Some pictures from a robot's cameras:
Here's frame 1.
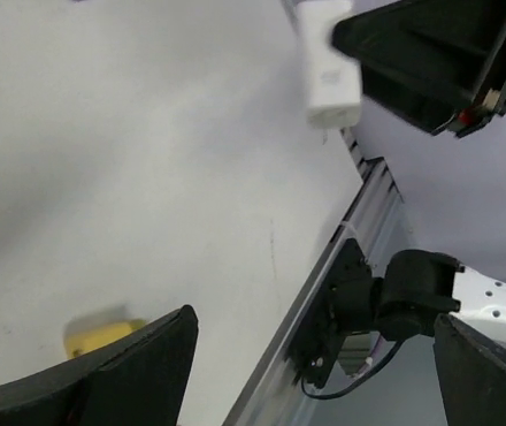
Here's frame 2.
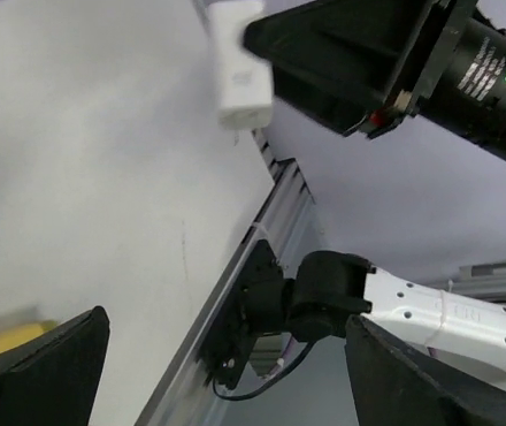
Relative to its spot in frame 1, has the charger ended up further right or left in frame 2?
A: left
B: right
A
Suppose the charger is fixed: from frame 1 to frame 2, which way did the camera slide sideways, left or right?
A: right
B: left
A
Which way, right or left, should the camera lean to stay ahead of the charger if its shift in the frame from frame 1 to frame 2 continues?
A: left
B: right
A
